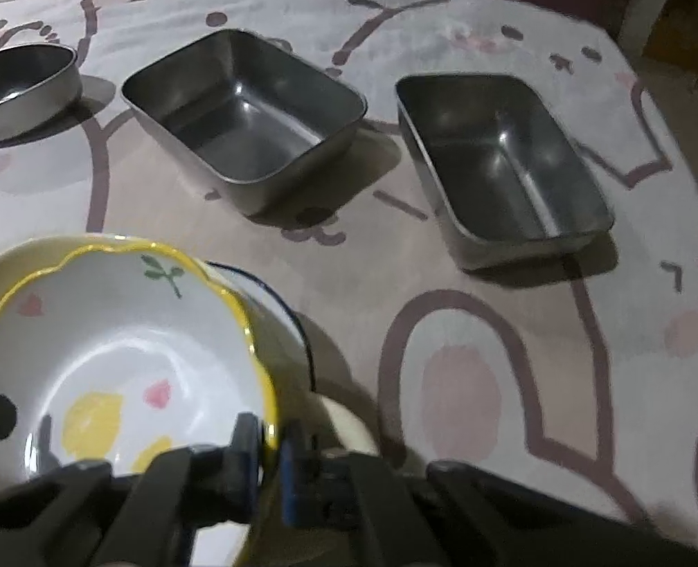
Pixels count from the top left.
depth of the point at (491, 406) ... 0.251m
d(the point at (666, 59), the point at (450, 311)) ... 2.521m
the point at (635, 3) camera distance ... 1.755m
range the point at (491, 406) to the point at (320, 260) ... 0.121m
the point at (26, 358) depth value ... 0.173m
